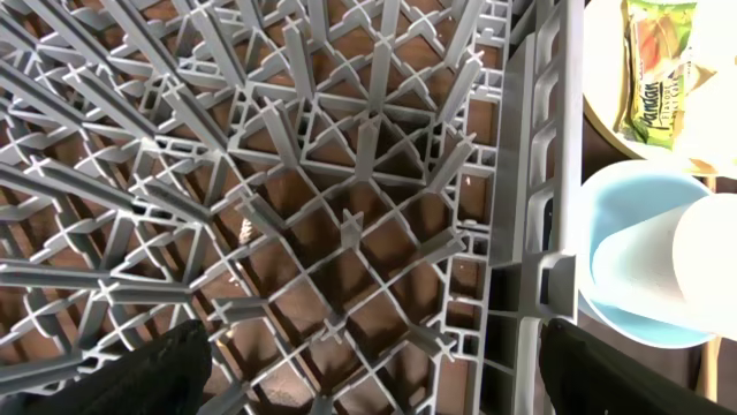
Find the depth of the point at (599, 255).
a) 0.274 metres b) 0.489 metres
a) 0.274 metres
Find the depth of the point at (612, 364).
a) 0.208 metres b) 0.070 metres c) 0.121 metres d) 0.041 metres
b) 0.070 metres
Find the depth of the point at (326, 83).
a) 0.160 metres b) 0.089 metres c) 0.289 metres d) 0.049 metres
c) 0.289 metres
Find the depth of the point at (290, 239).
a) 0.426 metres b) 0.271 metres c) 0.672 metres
b) 0.271 metres
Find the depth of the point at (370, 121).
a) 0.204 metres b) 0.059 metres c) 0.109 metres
a) 0.204 metres
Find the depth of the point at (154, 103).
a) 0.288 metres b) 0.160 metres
a) 0.288 metres
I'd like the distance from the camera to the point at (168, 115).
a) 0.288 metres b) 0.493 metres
a) 0.288 metres
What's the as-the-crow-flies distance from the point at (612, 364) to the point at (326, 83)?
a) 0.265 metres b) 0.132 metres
a) 0.265 metres
